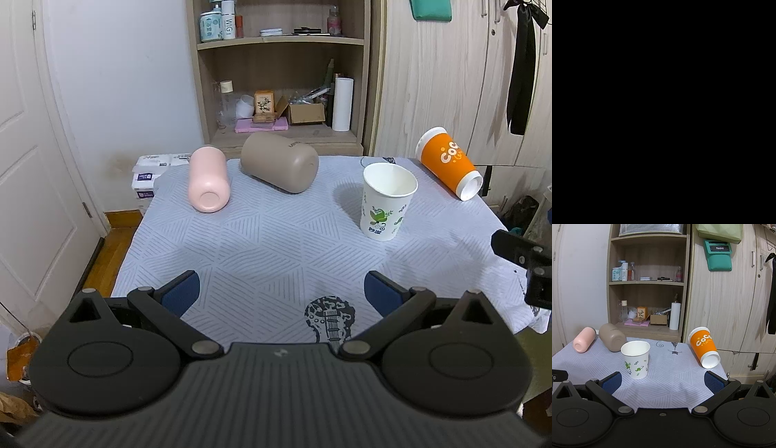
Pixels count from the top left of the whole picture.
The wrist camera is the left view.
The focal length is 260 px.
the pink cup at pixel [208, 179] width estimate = 5.6 cm
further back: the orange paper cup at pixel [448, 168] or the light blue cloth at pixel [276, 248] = The orange paper cup
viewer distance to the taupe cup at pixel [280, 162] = 35.7 cm
